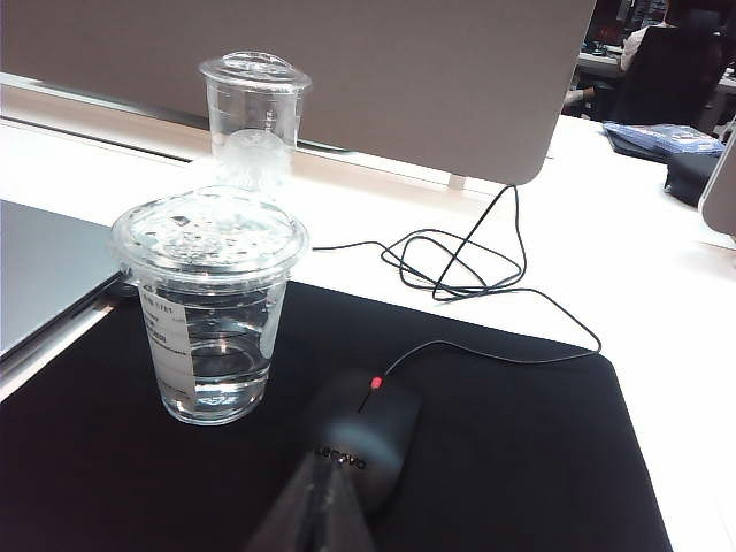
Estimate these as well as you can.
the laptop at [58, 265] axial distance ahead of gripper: 253 mm
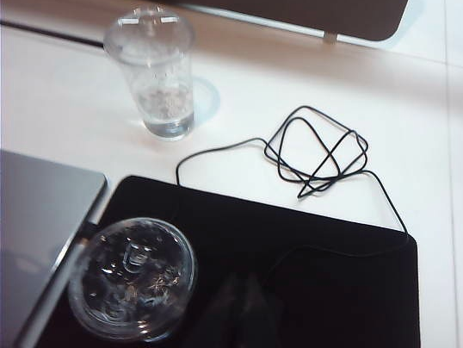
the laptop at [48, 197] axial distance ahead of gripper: 274 mm
